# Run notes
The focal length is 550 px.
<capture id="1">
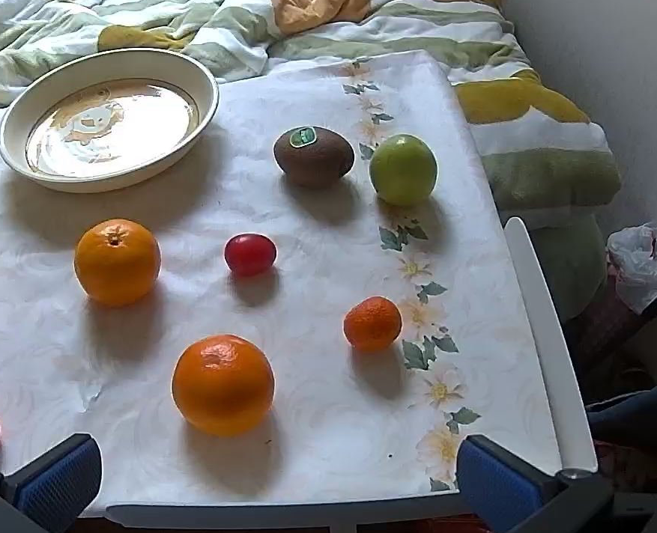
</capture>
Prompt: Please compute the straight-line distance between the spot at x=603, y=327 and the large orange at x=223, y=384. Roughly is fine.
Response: 72 cm

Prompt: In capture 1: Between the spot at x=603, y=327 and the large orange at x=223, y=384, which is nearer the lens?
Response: the large orange at x=223, y=384

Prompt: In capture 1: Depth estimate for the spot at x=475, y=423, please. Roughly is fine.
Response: 32 cm

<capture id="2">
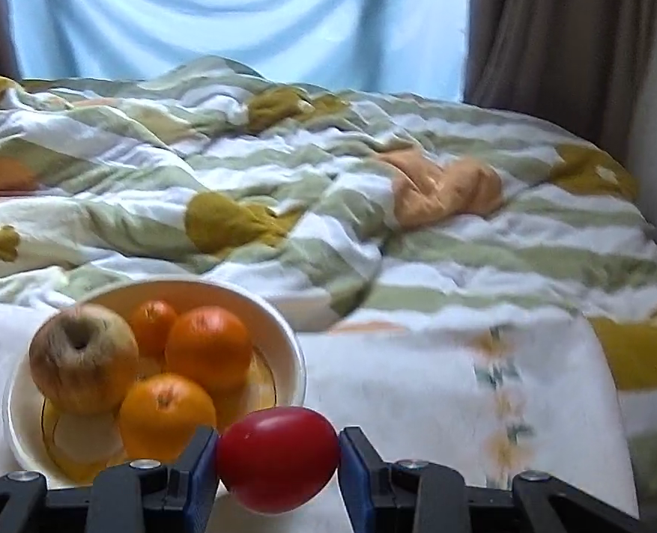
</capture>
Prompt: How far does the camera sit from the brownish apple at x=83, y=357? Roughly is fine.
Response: 30 cm

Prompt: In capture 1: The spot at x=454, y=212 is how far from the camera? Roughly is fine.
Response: 42 cm

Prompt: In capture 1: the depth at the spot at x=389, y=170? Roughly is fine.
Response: 41 cm

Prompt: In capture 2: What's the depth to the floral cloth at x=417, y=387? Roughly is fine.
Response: 37 cm

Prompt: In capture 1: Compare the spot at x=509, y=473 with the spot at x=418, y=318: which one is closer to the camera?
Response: the spot at x=509, y=473

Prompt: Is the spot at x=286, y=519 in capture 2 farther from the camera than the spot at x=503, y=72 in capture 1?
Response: no

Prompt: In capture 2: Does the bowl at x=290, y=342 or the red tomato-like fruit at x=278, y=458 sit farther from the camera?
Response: the bowl

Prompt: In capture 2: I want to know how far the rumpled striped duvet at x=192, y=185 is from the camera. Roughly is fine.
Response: 83 cm

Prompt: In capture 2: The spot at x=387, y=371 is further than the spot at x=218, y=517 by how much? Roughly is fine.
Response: 10 cm

